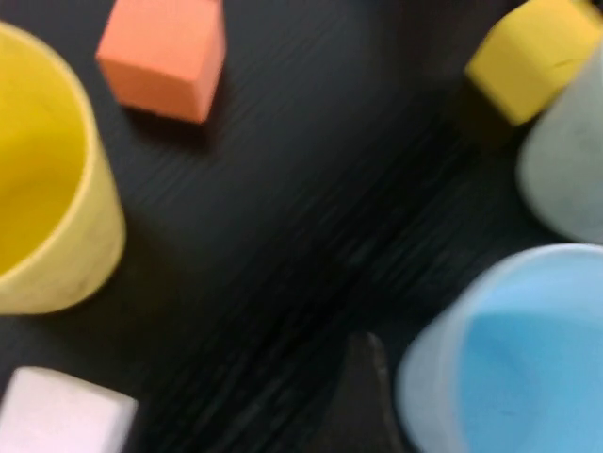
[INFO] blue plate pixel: Not found
[INFO] yellow cup position in the image: <42, 189>
